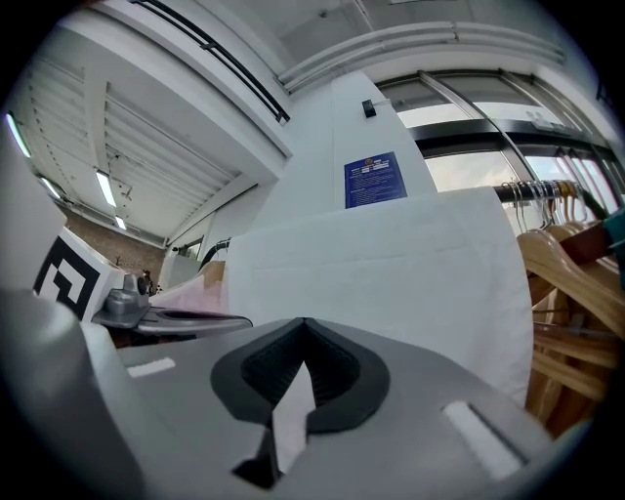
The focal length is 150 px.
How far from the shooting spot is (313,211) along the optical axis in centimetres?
85.0

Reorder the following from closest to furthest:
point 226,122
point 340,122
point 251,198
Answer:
1. point 226,122
2. point 340,122
3. point 251,198

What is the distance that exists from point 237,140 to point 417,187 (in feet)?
3.83

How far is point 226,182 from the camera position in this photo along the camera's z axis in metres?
1.66

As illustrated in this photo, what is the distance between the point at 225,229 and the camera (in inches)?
59.98

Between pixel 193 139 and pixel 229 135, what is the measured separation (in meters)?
0.32

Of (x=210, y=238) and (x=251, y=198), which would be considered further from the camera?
(x=210, y=238)

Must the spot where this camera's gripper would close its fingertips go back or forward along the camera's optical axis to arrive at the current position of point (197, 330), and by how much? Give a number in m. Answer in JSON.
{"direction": "back", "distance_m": 0.019}

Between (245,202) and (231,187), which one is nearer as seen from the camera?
(245,202)

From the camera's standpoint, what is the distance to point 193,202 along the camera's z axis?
2.10 meters

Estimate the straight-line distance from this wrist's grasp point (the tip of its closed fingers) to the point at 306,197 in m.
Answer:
0.90

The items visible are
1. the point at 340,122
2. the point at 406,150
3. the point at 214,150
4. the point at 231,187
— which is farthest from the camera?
the point at 231,187

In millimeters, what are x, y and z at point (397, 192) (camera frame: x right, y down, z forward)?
(401, -249, 597)

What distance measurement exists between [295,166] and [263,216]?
498 mm

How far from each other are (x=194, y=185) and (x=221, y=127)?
1383 millimetres

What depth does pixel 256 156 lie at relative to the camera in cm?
101.3

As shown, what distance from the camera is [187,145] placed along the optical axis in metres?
1.08

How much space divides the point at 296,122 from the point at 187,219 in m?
2.98

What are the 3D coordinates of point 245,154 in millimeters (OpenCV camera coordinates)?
(-500, -715, 981)

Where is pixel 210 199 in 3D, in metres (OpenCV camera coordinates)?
(-1.539, -0.733, 1.971)

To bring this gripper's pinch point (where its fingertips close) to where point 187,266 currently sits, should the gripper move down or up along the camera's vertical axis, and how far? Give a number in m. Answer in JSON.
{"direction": "down", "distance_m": 0.096}

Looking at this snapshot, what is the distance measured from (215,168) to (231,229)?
787 mm

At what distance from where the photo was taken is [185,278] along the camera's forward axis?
925mm

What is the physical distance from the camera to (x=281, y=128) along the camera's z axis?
1131mm

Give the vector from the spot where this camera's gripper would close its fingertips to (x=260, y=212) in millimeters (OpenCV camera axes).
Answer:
(-418, -348, 1094)

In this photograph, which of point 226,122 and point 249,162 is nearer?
point 226,122

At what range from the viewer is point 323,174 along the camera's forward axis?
0.91m
